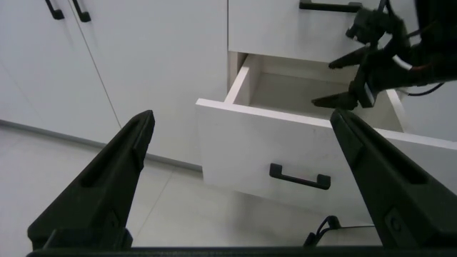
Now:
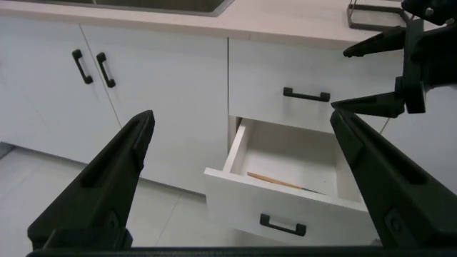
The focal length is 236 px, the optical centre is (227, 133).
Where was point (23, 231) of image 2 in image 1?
out of view
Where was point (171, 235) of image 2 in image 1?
[162, 213]
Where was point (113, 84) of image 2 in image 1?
[88, 19]
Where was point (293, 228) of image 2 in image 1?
[314, 180]
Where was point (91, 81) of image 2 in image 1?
[61, 16]
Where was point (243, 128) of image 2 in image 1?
[246, 69]
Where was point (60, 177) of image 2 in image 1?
[39, 152]
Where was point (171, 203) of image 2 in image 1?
[163, 178]
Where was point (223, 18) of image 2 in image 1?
out of view
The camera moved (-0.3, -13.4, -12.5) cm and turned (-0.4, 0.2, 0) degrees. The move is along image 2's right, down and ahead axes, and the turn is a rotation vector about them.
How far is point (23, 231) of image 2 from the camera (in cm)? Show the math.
In image 1: out of view, so can't triangulate
Depth ≈ 92.6 cm
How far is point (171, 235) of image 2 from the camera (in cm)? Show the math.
In image 1: (162, 213)
Lens distortion: small
With the camera's turn undone = (162, 213) rotated by (0.4, -0.2, 0) degrees = (161, 211)
Shift in y = 211 - 235 = -24 px
Pixels from centre = 211 - 133 = 78 px
Depth = (focal length × move down - pixels from centre × move ahead) / shift = (236 × (-13.4) - 78 × (-12.5)) / (-24) = (-3162.4 - (-975)) / (-24) = -2187.4 / (-24) = 91.1 cm
